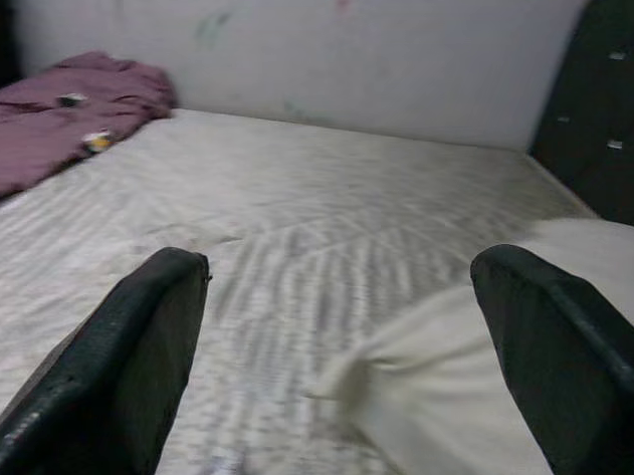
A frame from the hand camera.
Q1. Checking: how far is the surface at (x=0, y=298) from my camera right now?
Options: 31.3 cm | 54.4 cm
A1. 54.4 cm

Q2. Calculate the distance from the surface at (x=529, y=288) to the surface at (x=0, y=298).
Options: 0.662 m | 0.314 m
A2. 0.662 m

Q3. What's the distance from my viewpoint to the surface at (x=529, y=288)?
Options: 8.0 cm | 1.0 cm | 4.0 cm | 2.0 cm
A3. 8.0 cm

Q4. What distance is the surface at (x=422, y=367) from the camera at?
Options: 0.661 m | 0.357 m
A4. 0.357 m

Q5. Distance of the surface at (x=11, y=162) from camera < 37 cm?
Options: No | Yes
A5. No

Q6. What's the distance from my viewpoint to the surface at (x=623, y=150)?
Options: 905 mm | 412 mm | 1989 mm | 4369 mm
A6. 905 mm

